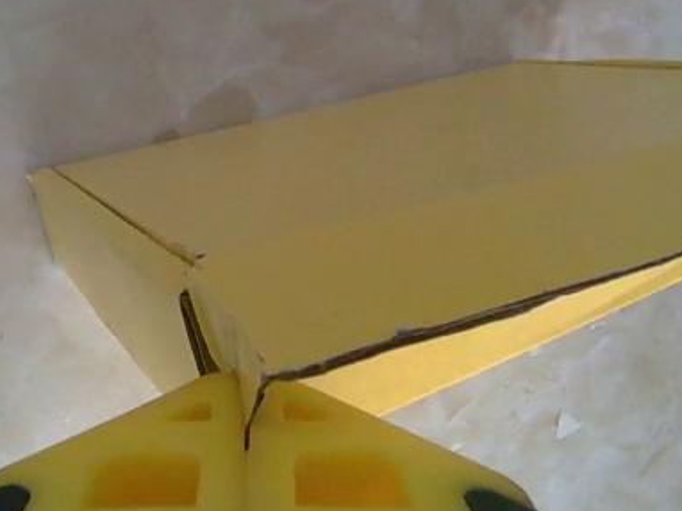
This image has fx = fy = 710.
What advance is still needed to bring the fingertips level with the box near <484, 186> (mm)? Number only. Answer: 49
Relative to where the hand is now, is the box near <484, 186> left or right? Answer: right
